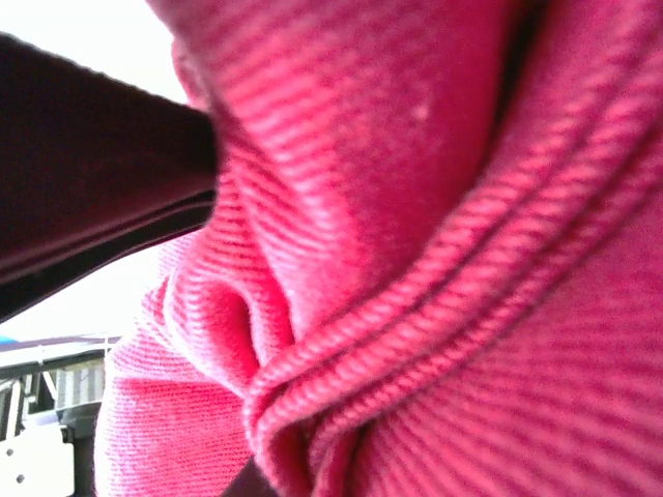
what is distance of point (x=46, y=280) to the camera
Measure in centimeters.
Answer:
6.2
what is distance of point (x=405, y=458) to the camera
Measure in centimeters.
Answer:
5.7
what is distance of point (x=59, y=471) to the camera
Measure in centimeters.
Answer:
29.3
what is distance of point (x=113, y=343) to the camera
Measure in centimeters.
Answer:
69.5
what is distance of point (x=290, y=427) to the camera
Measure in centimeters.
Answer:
6.6
